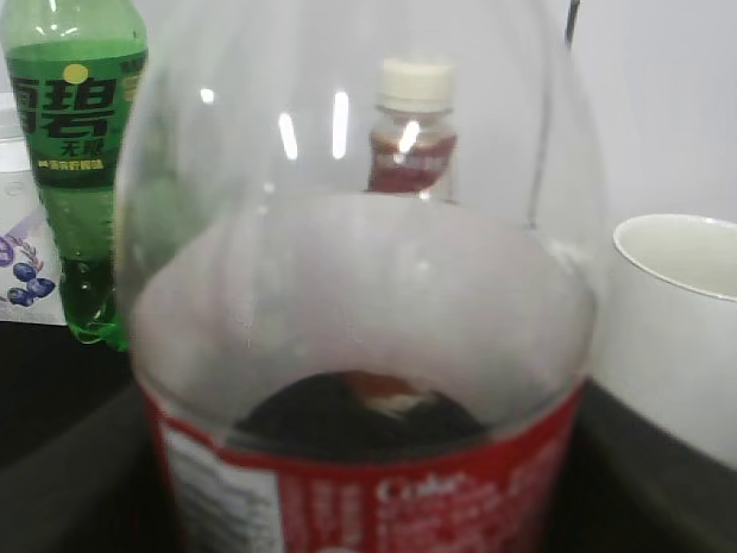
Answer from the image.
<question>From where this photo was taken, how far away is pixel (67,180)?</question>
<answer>26.8 cm</answer>
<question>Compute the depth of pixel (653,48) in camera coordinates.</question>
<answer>38.5 cm</answer>
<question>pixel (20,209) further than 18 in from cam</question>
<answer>no</answer>
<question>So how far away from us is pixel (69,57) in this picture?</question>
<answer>24.4 cm</answer>
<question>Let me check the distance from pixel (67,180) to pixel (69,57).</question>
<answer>5.5 cm</answer>
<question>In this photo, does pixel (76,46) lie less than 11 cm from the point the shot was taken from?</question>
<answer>no</answer>
